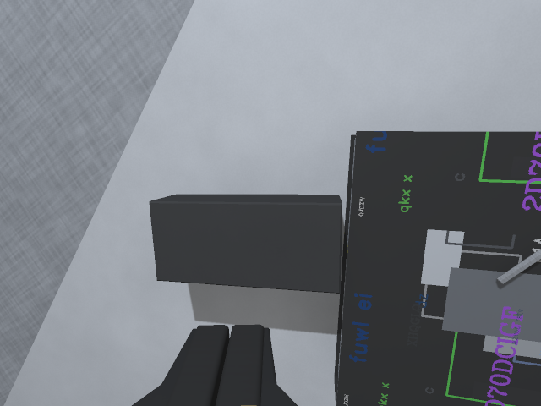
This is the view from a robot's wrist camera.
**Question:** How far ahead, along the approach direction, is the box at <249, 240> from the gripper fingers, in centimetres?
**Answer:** 4.9 cm

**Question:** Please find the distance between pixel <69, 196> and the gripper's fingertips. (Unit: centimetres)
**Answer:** 16.3 cm

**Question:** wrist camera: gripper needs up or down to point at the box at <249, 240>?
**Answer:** Up

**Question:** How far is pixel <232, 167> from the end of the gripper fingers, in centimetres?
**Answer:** 9.5 cm

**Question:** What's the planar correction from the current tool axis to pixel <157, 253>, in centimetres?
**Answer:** Left 4.7 cm, up 0.4 cm

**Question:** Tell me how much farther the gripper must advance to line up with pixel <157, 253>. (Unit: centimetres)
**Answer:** 5.7 cm

